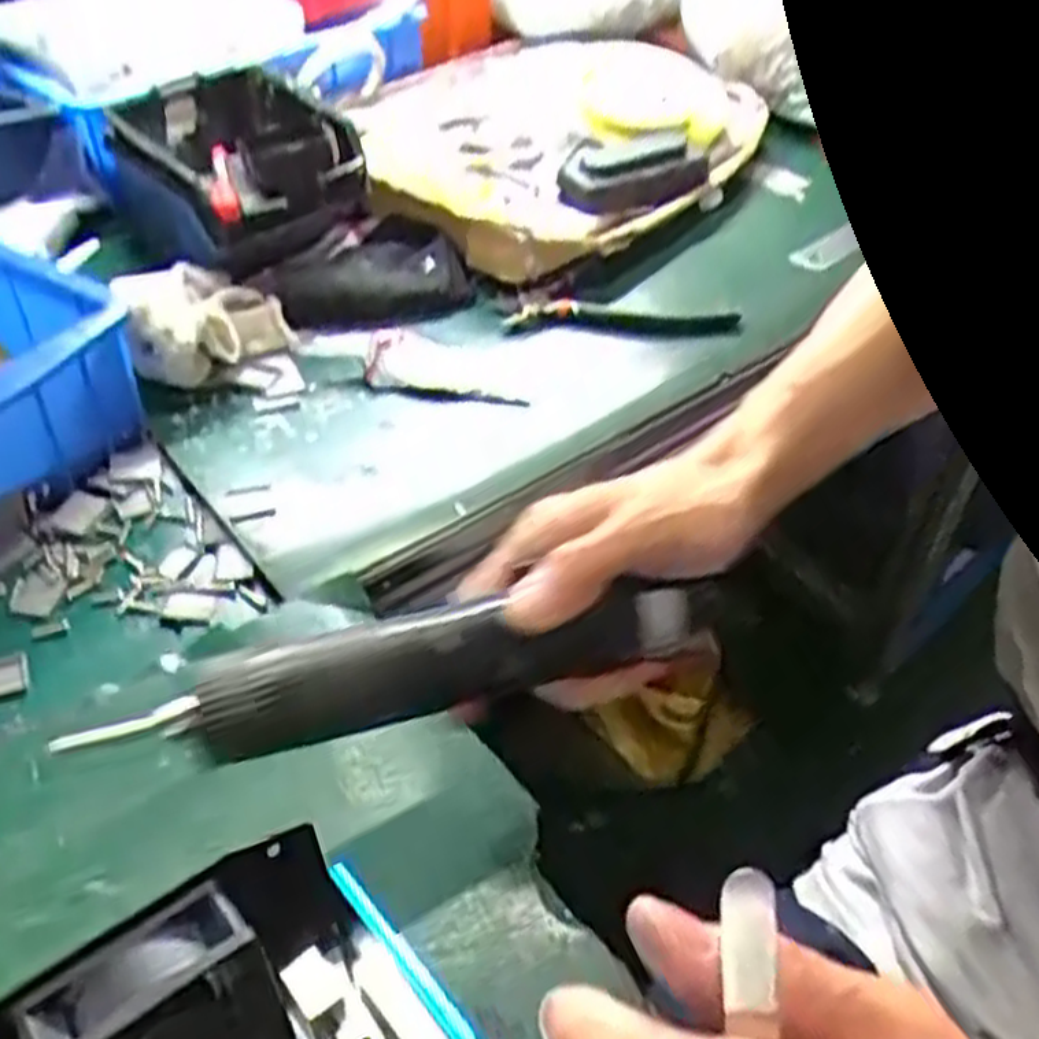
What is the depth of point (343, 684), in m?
0.332
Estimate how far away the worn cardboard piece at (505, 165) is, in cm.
73.7
